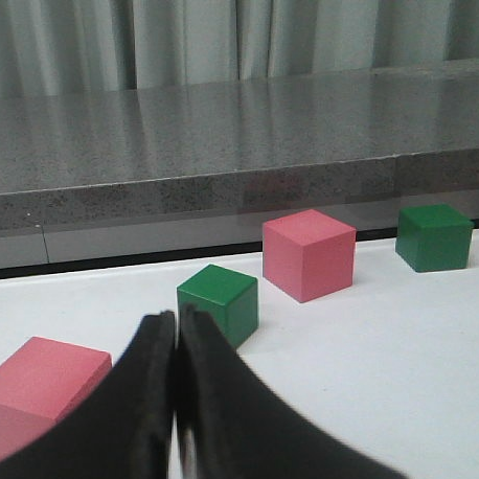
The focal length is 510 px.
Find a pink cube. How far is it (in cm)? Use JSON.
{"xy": [308, 246], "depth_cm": 44.8}
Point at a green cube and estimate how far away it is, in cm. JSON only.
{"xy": [222, 292], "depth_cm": 40.4}
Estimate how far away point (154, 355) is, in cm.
9.6
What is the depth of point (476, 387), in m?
0.355
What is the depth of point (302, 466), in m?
0.061
